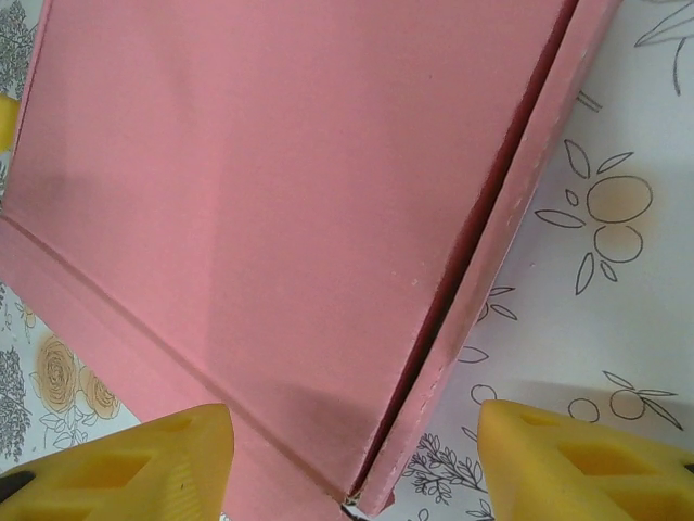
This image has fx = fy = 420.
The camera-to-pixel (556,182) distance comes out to 4.0 in.
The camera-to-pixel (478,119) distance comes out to 3.7 in.
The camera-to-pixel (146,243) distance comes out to 5.9 in.
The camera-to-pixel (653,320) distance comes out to 3.6 in.
